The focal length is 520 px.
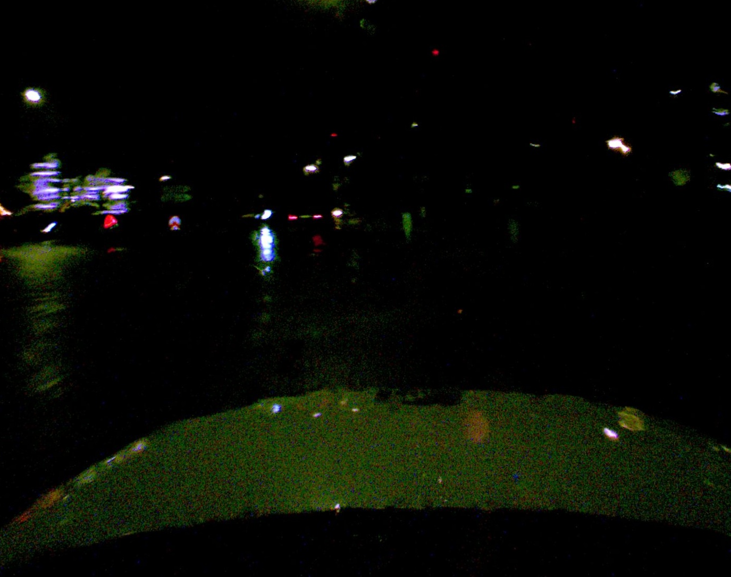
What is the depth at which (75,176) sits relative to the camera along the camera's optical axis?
32695 millimetres

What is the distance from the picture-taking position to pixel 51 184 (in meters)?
32.3

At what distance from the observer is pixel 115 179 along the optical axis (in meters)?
33.7

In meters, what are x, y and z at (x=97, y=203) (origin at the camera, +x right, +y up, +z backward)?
(-16.83, 5.48, -33.55)

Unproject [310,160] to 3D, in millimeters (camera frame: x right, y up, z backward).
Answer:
(-2980, 6811, -27056)

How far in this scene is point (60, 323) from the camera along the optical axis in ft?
24.9

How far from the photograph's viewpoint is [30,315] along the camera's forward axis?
855cm

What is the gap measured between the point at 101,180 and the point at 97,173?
54 centimetres

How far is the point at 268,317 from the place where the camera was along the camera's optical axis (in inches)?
288

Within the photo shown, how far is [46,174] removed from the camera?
32.0 meters

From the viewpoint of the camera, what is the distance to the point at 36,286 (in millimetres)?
12168

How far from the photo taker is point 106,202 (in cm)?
3373

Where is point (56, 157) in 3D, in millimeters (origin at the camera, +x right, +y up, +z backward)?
(-18777, 8088, -32107)

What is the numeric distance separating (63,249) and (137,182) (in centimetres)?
1336
